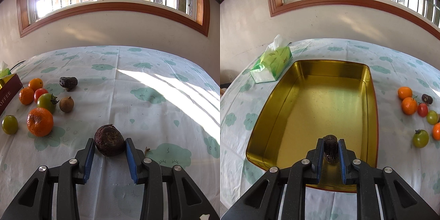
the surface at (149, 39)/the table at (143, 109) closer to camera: table at (143, 109)
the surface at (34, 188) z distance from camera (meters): 0.04
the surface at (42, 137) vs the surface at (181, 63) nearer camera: surface at (42, 137)
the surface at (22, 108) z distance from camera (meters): 0.17
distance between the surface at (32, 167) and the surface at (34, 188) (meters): 0.08
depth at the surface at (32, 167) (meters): 0.10
